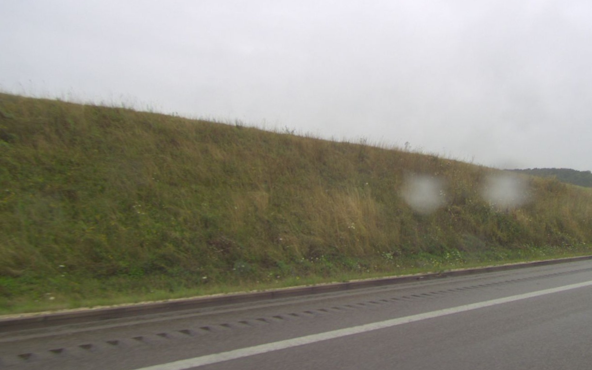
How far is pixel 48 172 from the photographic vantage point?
12867 mm

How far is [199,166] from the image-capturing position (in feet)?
52.5

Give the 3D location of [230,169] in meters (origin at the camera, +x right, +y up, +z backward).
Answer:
(-2.17, 0.49, -16.54)

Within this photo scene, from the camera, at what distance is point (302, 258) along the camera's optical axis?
13765mm

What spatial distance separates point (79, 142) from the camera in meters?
14.6

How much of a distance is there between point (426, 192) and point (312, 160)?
226 inches

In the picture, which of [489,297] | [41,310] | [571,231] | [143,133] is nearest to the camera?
[41,310]

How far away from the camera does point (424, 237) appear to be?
17.5m

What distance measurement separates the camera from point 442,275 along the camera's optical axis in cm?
1242

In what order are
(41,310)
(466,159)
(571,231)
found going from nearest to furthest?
(41,310)
(571,231)
(466,159)

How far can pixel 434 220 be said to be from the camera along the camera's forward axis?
19157 millimetres

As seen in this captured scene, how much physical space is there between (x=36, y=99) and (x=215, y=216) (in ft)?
22.8

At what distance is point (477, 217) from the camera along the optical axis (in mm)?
20718

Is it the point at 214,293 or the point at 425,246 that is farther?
the point at 425,246

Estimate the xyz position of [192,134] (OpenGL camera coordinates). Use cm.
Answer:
(-369, 173, -1776)

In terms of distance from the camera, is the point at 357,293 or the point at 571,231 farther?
the point at 571,231

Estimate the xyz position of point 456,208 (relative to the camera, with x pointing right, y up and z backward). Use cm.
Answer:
(719, -98, -2117)

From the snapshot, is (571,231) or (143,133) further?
(571,231)

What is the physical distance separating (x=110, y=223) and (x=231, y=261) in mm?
3009

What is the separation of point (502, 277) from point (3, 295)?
10.8m

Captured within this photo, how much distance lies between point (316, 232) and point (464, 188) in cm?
1103

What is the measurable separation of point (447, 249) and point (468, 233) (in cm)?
249

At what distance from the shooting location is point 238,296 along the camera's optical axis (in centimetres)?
902
